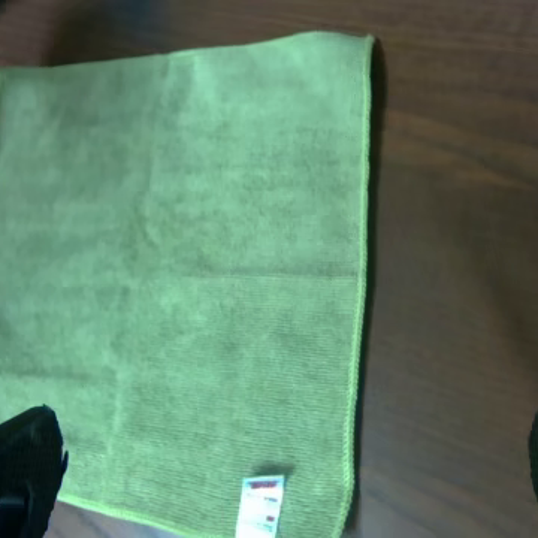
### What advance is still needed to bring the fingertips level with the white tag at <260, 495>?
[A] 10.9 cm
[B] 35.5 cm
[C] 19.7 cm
[A] 10.9 cm

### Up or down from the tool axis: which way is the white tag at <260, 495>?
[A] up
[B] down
[B] down

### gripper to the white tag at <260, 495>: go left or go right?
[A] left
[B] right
[A] left

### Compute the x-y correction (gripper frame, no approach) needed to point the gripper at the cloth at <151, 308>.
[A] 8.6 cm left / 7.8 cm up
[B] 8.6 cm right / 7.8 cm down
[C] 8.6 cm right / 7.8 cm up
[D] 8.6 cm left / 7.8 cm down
[D] 8.6 cm left / 7.8 cm down

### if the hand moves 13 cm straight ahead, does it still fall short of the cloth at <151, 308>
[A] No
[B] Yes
[B] Yes

